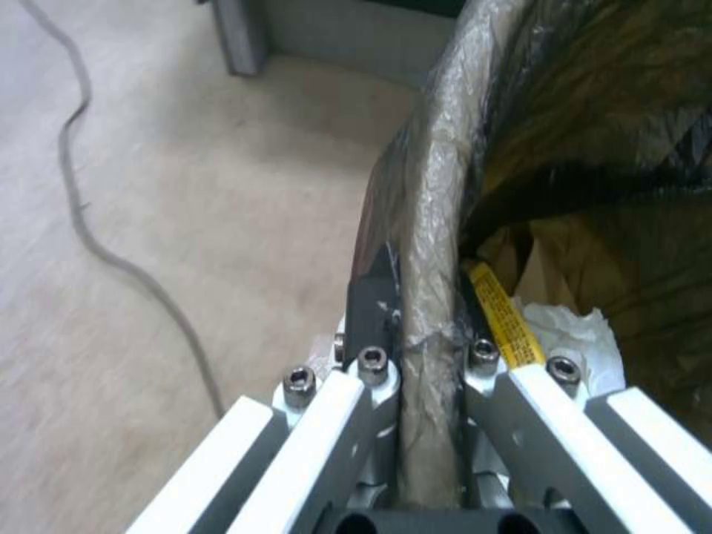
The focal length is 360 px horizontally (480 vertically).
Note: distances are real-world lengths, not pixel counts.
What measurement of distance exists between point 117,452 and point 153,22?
2.866 ft

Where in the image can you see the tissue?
(568, 334)

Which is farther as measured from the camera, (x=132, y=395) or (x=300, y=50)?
(x=300, y=50)

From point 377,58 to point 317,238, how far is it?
34.6 centimetres

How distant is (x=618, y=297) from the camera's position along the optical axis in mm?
242

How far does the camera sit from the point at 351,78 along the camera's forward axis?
0.793 m

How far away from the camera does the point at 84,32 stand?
0.944 metres

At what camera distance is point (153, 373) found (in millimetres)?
493

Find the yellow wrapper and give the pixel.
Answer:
(503, 318)

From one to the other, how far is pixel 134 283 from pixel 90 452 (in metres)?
0.194

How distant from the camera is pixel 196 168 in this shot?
681 millimetres

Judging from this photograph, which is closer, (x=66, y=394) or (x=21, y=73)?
(x=66, y=394)

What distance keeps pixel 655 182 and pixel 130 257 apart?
660 mm

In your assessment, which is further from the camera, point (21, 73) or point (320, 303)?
point (21, 73)

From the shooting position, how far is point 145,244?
1.966ft

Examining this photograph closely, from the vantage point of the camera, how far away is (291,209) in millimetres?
623

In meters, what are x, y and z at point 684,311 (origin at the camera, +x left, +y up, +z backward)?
(-0.194, -0.017, -0.214)

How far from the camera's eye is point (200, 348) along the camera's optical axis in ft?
1.665

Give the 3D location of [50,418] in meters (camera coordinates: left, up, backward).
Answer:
(0.399, -0.142, -0.467)
